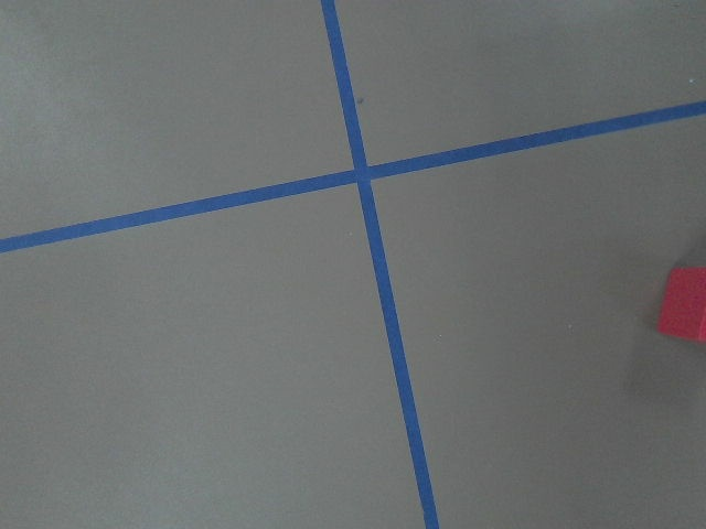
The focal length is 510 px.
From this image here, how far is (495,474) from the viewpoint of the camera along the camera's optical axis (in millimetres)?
386

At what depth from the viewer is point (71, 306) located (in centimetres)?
38.8

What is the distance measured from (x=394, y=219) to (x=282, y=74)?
0.14 m

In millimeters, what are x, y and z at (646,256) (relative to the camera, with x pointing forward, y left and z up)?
(385, -221, 8)

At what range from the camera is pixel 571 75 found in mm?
385

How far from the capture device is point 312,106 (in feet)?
1.27

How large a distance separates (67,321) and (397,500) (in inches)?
11.20

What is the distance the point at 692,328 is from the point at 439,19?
288mm

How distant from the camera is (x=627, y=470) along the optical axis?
385 mm

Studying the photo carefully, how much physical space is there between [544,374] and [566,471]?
7.5 centimetres

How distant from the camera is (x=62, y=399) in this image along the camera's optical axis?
38.8 centimetres

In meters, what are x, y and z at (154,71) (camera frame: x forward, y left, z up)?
(0.387, 0.150, 0.148)

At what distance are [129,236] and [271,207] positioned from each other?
110 mm

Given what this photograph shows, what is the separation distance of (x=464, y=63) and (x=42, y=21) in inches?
12.71

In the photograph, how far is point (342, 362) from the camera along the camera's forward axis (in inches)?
15.21

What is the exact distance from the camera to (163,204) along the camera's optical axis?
0.39m

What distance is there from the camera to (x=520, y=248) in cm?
38.5

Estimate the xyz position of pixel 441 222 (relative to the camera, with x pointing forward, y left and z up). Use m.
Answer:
(0.386, -0.067, 0.034)
